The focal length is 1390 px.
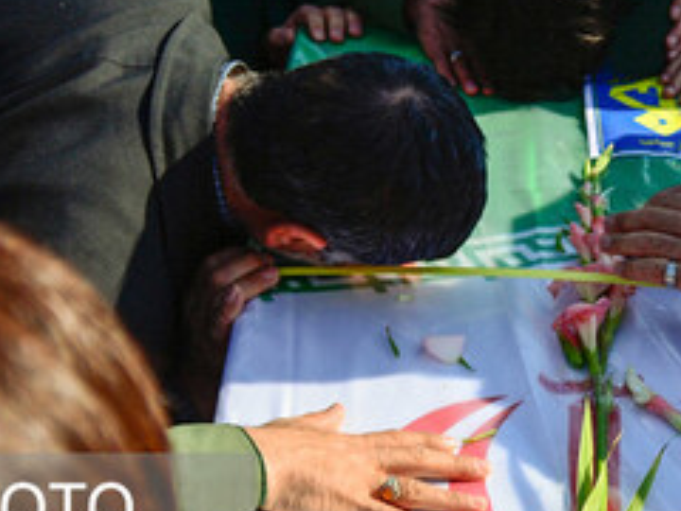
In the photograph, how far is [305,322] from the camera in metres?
1.96

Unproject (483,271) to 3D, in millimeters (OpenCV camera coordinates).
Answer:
(202, 22, 1960)

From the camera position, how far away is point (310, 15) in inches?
106

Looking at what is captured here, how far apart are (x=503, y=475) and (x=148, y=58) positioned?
751 millimetres

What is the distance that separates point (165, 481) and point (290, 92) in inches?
43.7

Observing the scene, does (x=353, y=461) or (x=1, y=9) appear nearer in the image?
(x=353, y=461)

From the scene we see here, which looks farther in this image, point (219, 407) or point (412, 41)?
point (412, 41)

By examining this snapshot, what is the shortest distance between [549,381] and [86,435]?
3.72 feet

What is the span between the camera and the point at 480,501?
162 centimetres

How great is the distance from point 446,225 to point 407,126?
0.15m

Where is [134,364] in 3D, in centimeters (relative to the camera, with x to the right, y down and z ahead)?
(-11, 6, 81)

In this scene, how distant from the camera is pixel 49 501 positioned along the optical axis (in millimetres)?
729

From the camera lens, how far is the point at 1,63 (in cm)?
195

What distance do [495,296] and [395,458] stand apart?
414mm

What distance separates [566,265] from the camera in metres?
2.03

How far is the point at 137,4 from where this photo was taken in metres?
2.01

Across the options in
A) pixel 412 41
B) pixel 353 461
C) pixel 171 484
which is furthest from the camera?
pixel 412 41

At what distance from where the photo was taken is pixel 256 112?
1.90 meters

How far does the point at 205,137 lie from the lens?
6.30 feet

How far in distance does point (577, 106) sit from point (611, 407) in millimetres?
858

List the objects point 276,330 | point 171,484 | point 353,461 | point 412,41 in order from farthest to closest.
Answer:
point 412,41, point 276,330, point 353,461, point 171,484

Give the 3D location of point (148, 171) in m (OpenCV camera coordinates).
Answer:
(-0.25, -0.11, 1.87)

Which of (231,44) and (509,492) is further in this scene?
(231,44)
